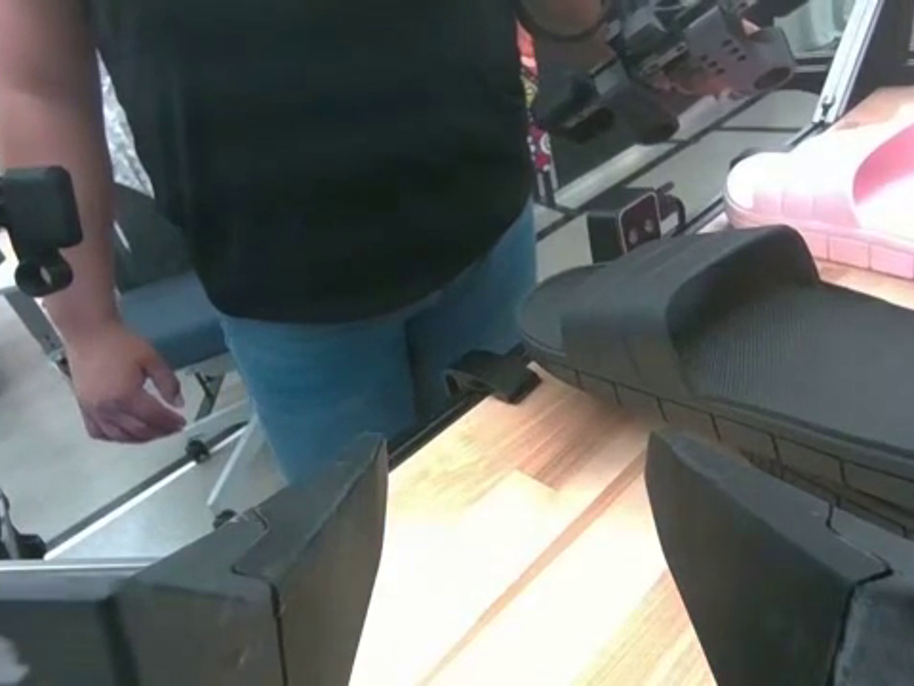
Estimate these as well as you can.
Question: Does the pink slide at [901, 216] miss out on being the less distant of it and the black slide at [901, 406] from the lens?
Answer: yes

Question: If this photo were printed as a transparency, would the pink slide at [901, 216] appear on the right or left when viewed face-down?
Answer: left

Question: Applying a synthetic depth-of-field filter focused right near the lens, which would lose less detail, the pink slide at [901, 216] or the black slide at [901, 406]?
Answer: the black slide

